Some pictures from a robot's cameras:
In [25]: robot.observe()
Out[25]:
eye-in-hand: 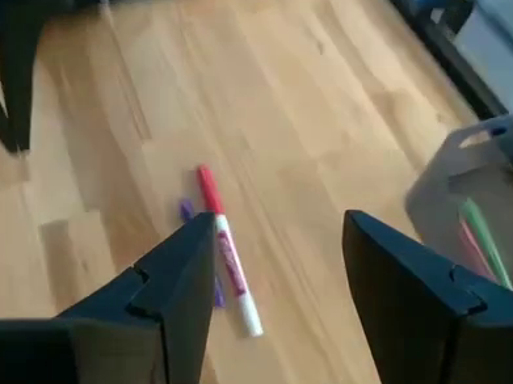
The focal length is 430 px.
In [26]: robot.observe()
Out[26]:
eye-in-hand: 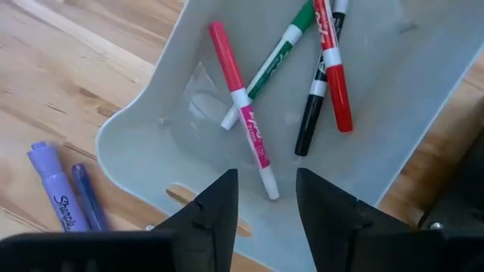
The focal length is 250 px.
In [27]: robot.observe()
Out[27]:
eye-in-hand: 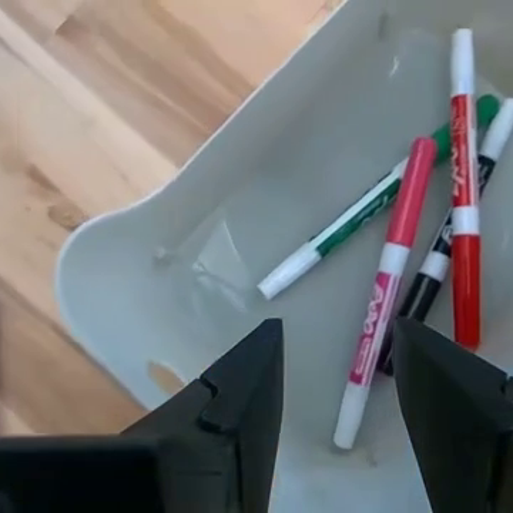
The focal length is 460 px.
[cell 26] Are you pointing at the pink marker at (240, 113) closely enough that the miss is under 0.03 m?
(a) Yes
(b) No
(a)
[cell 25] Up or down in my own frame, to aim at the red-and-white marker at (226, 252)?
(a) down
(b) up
(a)
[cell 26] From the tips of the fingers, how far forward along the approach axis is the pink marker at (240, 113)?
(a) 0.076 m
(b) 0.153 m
(a)
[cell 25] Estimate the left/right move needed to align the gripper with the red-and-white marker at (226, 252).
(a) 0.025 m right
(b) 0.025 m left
(b)
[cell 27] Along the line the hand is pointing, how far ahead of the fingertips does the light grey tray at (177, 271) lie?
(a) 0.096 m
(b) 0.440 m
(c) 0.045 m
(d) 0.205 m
(a)
